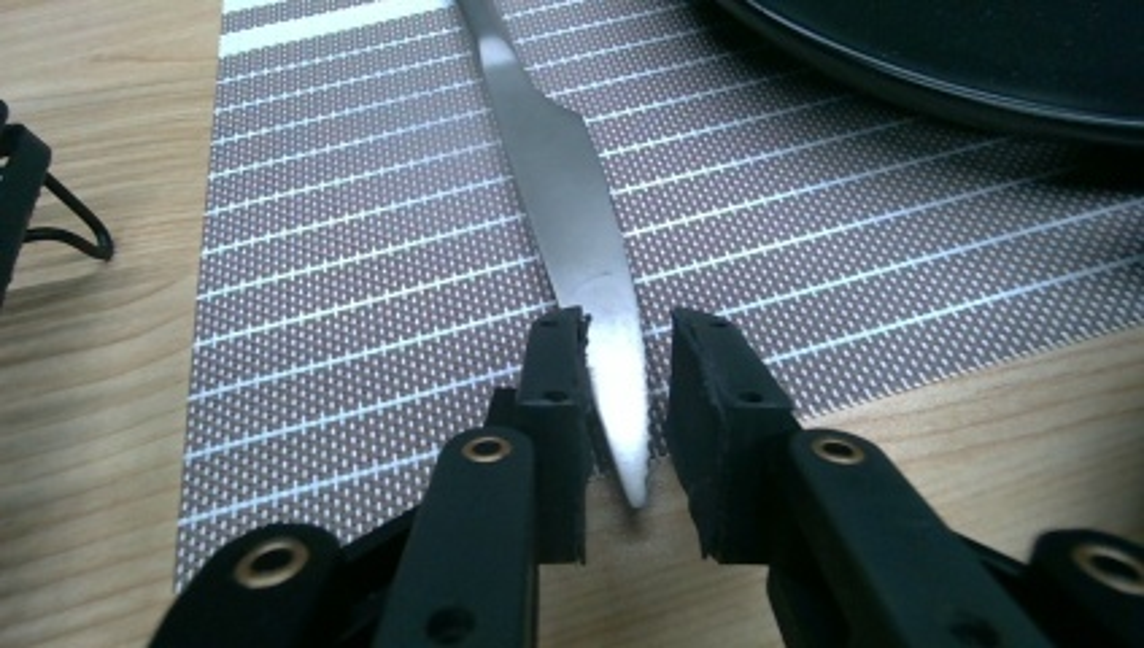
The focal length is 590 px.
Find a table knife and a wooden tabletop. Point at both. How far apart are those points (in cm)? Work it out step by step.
Table knife: at (573, 230), depth ≈ 11.8 cm
Wooden tabletop: at (95, 406), depth ≈ 12.3 cm
Difference in the image plane ≈ 10.7 cm
Depth difference = 12.3 - 11.8 = 0.5 cm
Total distance = √(difference in the image plane² + depth difference²) = √(10.7² + 0.5²) = 10.7 cm
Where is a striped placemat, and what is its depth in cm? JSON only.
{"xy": [349, 284], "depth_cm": 13.2}
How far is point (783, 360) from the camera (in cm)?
11.6
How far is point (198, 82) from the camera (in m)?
0.17
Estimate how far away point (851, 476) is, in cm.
6.1
